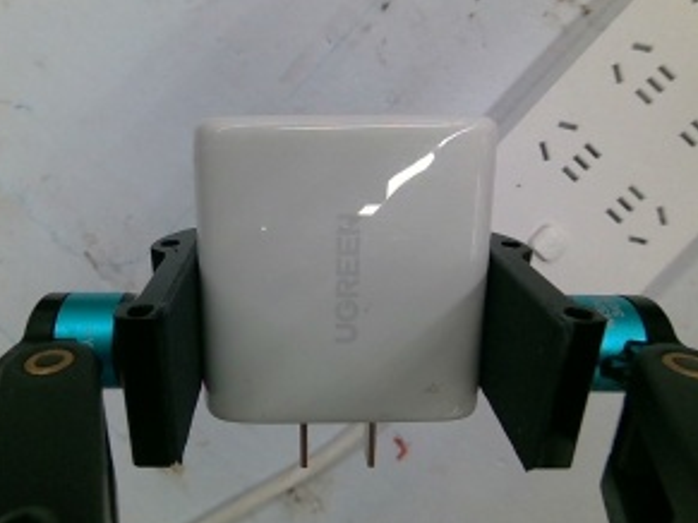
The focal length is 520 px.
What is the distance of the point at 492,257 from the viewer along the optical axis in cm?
9.5

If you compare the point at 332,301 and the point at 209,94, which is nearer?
the point at 332,301

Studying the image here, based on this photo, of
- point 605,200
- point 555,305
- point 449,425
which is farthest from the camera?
point 449,425

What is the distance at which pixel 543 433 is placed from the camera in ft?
0.25

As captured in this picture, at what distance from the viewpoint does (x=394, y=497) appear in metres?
0.26

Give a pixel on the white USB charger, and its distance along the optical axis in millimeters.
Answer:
(341, 269), 88 millimeters

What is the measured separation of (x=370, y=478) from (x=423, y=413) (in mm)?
175

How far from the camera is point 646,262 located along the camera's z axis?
22.9cm

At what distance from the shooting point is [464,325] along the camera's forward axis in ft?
0.31

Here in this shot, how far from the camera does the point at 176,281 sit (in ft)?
0.26

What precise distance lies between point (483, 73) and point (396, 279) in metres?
0.19

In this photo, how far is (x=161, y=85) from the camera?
0.23m

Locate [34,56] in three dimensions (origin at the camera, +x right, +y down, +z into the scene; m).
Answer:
(-0.146, -0.096, 0.227)

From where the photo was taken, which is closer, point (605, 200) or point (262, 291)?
point (262, 291)

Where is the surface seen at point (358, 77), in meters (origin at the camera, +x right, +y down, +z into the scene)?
(0.004, -0.084, 0.242)

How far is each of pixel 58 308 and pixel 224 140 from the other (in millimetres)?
39

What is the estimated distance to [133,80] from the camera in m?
0.23
